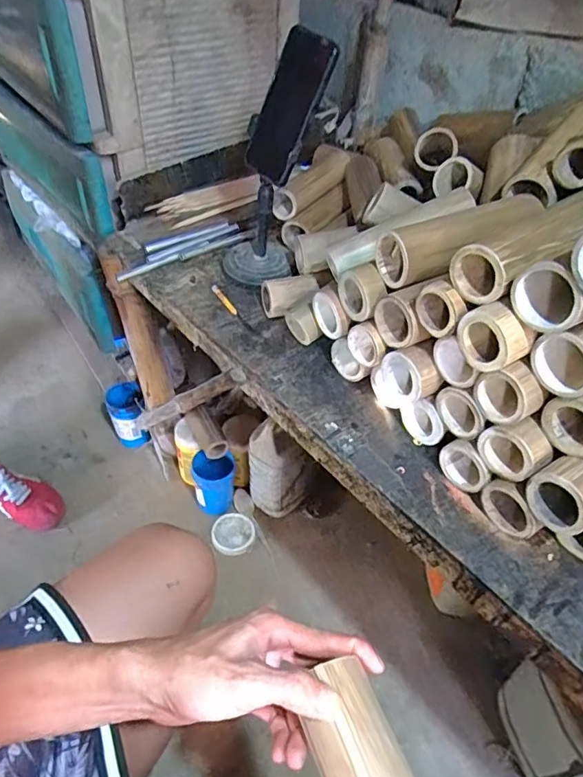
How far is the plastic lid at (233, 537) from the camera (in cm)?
108.9
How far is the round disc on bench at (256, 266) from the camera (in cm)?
79.1
